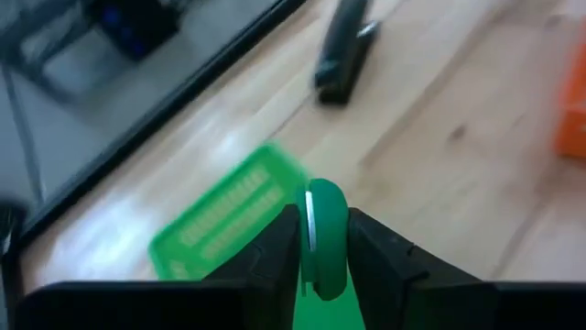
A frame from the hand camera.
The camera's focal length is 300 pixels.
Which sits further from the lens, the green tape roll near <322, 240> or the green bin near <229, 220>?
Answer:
the green bin
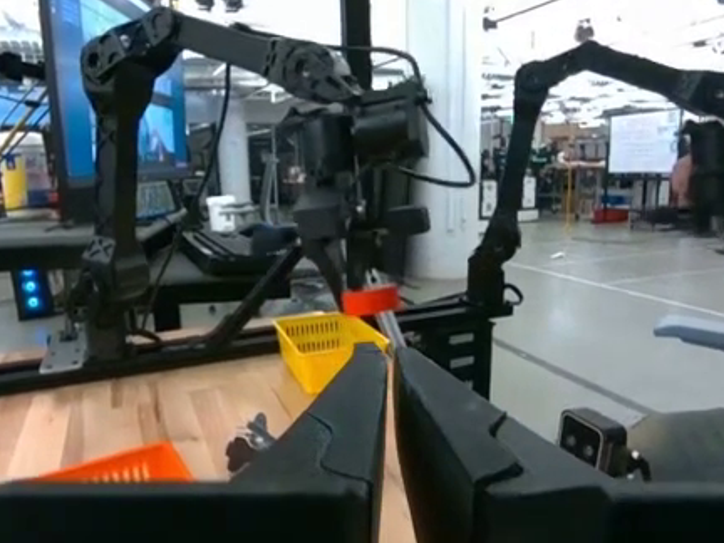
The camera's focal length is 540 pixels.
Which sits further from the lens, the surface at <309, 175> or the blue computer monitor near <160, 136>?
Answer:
the blue computer monitor near <160, 136>
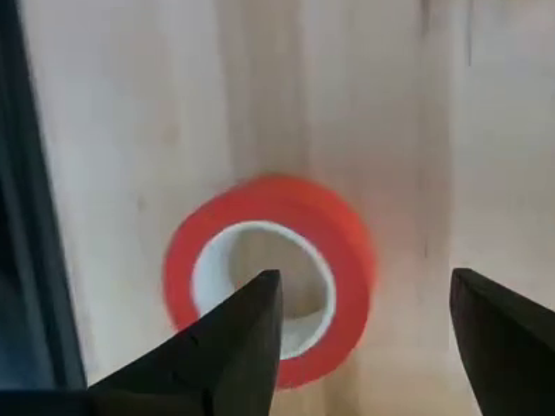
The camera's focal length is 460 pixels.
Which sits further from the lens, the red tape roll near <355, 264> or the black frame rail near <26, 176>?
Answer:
the black frame rail
